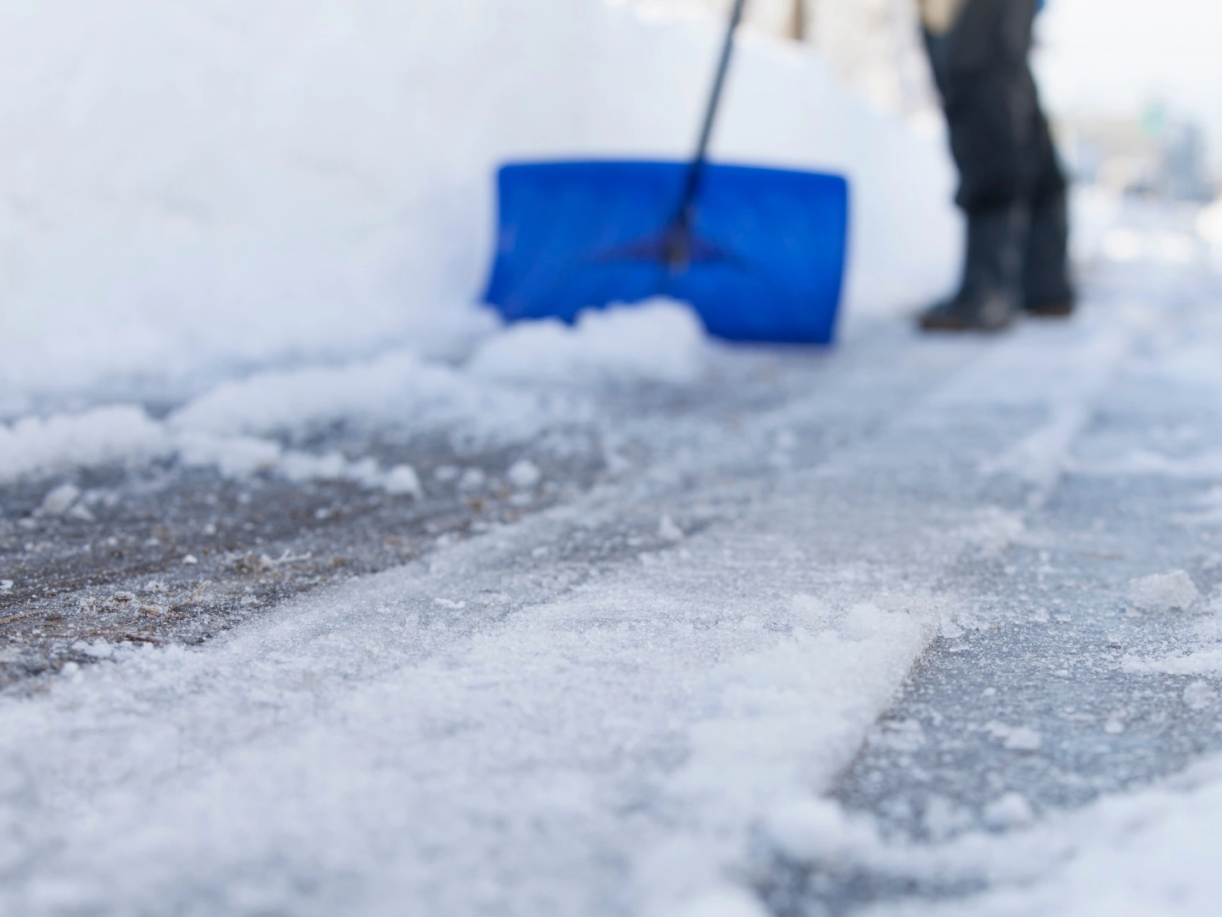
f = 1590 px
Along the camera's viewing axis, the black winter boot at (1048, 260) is 355 centimeters out.
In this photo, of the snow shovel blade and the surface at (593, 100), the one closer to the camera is the snow shovel blade.
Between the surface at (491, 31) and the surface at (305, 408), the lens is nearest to the surface at (305, 408).
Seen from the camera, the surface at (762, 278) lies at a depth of 284 centimeters.
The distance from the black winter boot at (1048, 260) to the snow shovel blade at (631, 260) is 119 centimeters.
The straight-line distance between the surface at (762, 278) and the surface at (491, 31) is 82 centimeters.
